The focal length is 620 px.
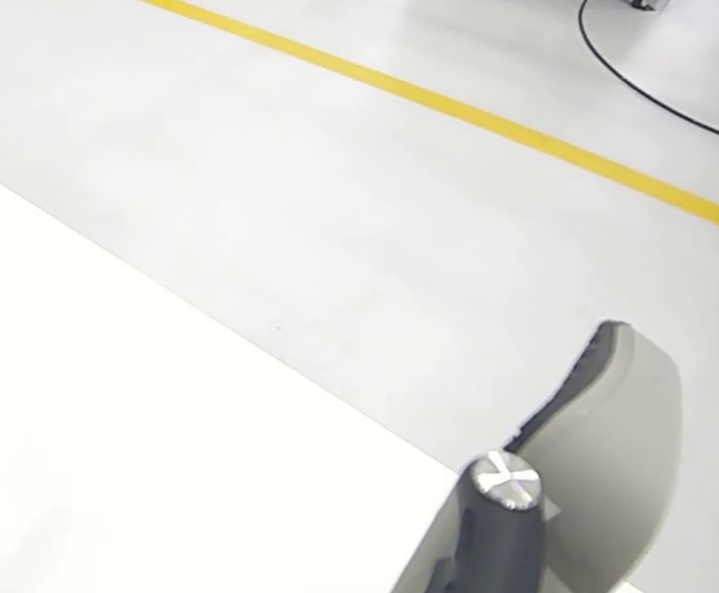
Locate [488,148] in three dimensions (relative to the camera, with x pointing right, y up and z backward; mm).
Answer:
(337, 408, -1797)

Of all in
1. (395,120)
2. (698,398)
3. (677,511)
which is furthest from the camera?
(395,120)

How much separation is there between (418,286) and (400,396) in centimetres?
28.9

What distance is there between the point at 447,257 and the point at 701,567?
2.407ft

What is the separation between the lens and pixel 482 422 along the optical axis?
1199 mm

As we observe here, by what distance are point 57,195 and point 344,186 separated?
0.693m

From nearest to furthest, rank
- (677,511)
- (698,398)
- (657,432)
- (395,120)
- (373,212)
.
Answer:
(657,432)
(677,511)
(698,398)
(373,212)
(395,120)

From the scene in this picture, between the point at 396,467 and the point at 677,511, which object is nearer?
the point at 396,467

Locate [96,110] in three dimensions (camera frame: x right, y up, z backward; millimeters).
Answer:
(-693, 505, -1522)

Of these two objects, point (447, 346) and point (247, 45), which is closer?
point (447, 346)

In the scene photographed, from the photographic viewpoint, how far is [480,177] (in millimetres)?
1702

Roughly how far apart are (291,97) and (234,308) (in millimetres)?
804

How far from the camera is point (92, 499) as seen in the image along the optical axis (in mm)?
346

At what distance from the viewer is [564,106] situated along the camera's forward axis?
2033mm

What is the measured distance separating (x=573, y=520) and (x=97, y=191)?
142.9cm

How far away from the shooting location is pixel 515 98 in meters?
2.012

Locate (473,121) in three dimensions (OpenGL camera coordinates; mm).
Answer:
(310, 504, -1869)

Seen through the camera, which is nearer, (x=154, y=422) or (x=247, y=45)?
(x=154, y=422)

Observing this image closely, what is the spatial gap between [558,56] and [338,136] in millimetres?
991

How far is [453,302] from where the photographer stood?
4.527ft

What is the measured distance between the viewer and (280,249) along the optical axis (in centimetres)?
137.0

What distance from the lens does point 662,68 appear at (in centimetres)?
233.8

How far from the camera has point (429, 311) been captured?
1.350m
